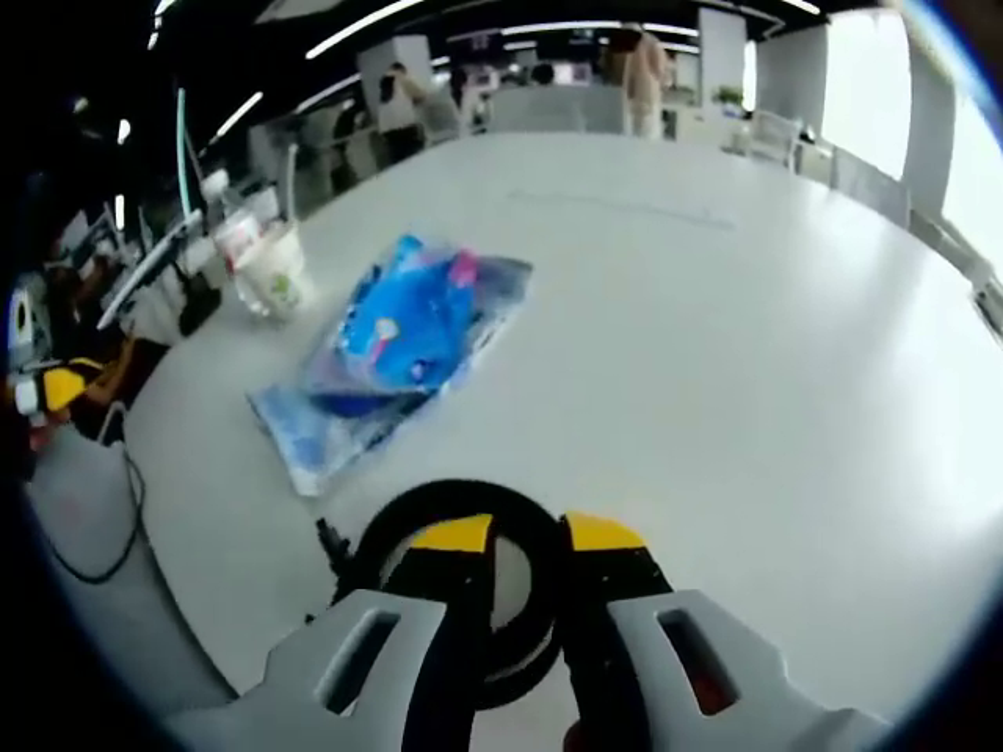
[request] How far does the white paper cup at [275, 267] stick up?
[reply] 8.1 cm
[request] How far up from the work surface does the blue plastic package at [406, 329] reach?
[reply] 4.6 cm
